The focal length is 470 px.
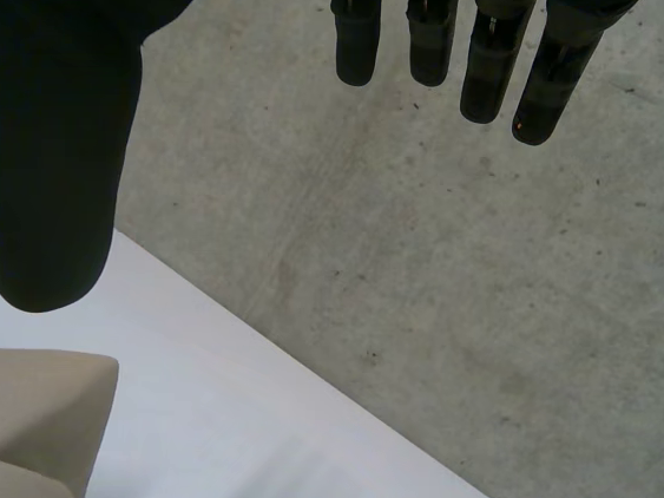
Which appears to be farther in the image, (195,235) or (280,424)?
(195,235)

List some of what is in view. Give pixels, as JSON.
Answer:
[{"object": "shorts", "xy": [26, 428]}]

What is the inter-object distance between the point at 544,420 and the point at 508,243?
24.4 cm

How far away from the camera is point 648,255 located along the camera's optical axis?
577 mm

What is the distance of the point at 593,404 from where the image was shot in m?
0.602

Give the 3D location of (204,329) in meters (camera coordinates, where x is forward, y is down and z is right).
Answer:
(0.666, 0.115, -0.181)

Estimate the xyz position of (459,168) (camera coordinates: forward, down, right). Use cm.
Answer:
(65.0, -11.3, 17.9)

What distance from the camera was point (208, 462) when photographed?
1.416ft

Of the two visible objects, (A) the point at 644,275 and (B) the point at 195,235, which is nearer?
(A) the point at 644,275

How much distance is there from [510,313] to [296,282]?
31.8cm

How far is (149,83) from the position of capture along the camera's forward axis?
81.3 centimetres

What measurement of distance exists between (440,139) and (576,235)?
0.223 metres

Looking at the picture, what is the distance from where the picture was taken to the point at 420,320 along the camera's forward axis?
2.208 ft

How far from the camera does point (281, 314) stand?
0.743 meters

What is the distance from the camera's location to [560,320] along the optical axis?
0.612 metres

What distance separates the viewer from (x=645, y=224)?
577 mm

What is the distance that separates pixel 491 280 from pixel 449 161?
176 millimetres
